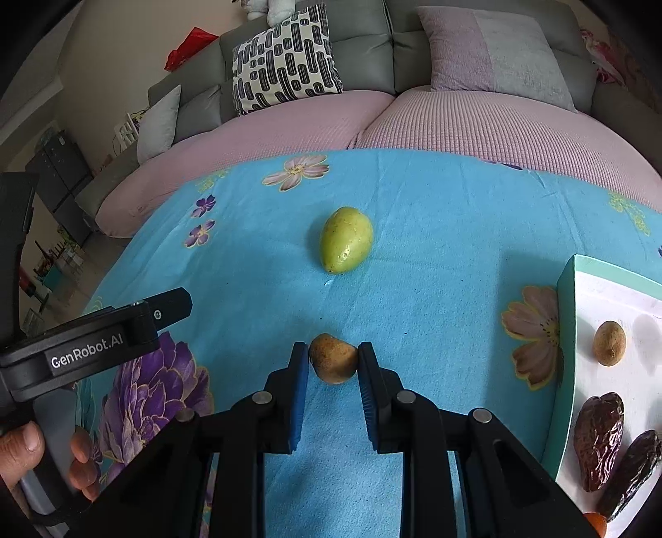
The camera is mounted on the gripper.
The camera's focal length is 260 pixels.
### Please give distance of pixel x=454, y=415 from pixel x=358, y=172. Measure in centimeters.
~24.2 cm

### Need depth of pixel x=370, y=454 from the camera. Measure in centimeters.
Somewhere near 10.3 cm.

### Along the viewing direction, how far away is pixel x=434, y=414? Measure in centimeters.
Somewhere near 6.7 cm.

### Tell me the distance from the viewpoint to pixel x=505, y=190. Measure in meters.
Looks like 0.183 m.

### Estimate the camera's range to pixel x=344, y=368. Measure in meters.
Pixel x=344, y=368 sits about 0.110 m away.

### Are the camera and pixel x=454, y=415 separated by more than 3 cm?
Yes

